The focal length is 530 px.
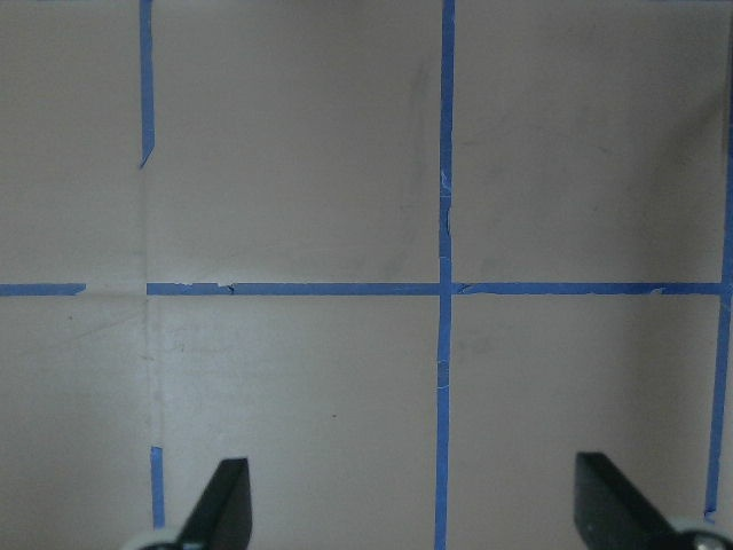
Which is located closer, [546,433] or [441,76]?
[441,76]

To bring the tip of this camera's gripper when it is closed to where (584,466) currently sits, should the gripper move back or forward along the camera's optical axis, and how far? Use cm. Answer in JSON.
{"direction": "back", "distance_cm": 2.2}

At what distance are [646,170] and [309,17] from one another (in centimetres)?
30.1

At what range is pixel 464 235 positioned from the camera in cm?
44.4

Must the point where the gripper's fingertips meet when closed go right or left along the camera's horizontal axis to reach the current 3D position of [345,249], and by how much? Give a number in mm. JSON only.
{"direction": "left", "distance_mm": 31}

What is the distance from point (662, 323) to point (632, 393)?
0.065 m

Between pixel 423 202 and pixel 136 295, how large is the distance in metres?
0.252

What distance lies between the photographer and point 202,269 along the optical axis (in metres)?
0.445

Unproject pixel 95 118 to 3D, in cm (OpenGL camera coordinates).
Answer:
(-22.3, 12.8, -43.3)

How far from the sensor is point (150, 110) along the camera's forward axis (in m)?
0.433

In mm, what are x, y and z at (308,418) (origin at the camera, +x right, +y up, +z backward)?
(-52, -123, -458)

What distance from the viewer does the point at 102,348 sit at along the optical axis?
17.76 inches

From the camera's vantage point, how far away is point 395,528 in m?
0.467

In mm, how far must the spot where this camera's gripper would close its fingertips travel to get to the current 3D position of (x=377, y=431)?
309

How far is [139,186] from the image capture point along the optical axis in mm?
438

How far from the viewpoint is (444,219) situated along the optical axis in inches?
17.41

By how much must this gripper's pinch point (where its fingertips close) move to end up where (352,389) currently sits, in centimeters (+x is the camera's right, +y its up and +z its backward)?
(-2.6, -4.0, -29.5)

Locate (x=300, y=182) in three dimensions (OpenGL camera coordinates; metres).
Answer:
(-0.056, 0.076, -0.439)

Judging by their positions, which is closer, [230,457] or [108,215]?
[108,215]

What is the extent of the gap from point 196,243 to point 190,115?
104 mm

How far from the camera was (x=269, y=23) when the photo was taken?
427mm

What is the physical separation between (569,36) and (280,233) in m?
0.284

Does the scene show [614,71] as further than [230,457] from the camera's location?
No

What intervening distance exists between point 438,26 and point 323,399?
1.054ft

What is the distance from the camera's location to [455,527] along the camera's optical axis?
1.533 feet
